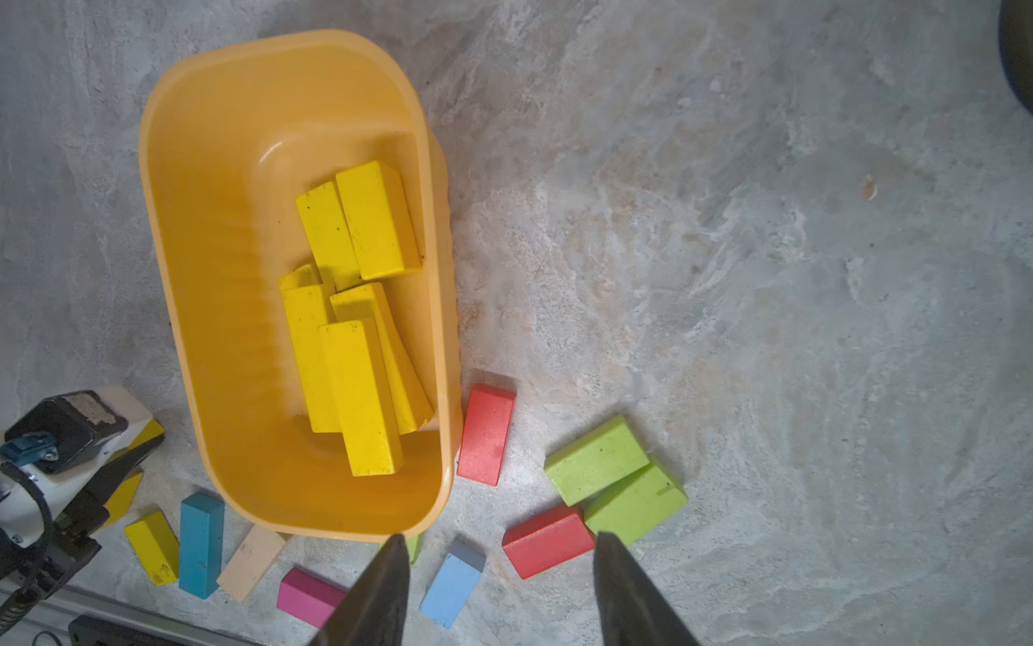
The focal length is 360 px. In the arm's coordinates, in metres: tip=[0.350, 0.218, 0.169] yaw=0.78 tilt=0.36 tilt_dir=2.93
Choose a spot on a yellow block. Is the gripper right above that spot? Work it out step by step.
Yellow block: pixel (371, 182)
Going straight down, the gripper lands at: (553, 380)
Error right in the image ≈ -0.102 m
Error up in the image ≈ 0.113 m
Image right, in the arm's axes = (cos(yaw), sin(yaw)) = (cos(0.78), sin(0.78)) = (0.711, 0.703)
Image up, in the arm's axes = (-sin(yaw), cos(yaw)) = (-0.703, 0.711)
Move = error right × image right + error up × image up = -0.102 × (0.711, 0.703) + 0.113 × (-0.703, 0.711) = (-0.152, 0.009) m
Target = tip + move = (0.350, 0.218) + (-0.152, 0.009) = (0.198, 0.227) m
Length of the move = √((-0.152)² + 0.009²) = 0.152 m
Lined up (within 0.02 m)? 0.152 ≥ 0.02, so no
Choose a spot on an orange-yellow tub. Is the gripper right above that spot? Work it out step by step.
Orange-yellow tub: pixel (270, 113)
Going straight down, the gripper lands at: (553, 380)
Error right in the image ≈ -0.168 m
Error up in the image ≈ 0.153 m
Image right, in the arm's axes = (cos(yaw), sin(yaw)) = (cos(0.78), sin(0.78)) = (0.711, 0.703)
Image up, in the arm's axes = (-sin(yaw), cos(yaw)) = (-0.703, 0.711)
Move = error right × image right + error up × image up = -0.168 × (0.711, 0.703) + 0.153 × (-0.703, 0.711) = (-0.227, -0.009) m
Target = tip + move = (0.350, 0.218) + (-0.227, -0.009) = (0.123, 0.209) m
Length of the move = √((-0.227)² + (-0.009)²) = 0.227 m
Lined up (within 0.02 m)? 0.227 ≥ 0.02, so no
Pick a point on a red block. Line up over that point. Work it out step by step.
Red block: pixel (554, 536)
Going straight down, the gripper lands at: (553, 380)
Error right in the image ≈ 0.005 m
Error up in the image ≈ -0.099 m
Image right, in the arm's axes = (cos(yaw), sin(yaw)) = (cos(0.78), sin(0.78)) = (0.711, 0.703)
Image up, in the arm's axes = (-sin(yaw), cos(yaw)) = (-0.703, 0.711)
Move = error right × image right + error up × image up = 0.005 × (0.711, 0.703) + (-0.099) × (-0.703, 0.711) = (0.073, -0.067) m
Target = tip + move = (0.350, 0.218) + (0.073, -0.067) = (0.423, 0.151) m
Length of the move = √(0.073² + (-0.067)²) = 0.099 m
Already lined up (within 0.02 m)? 0.099 ≥ 0.02, so no
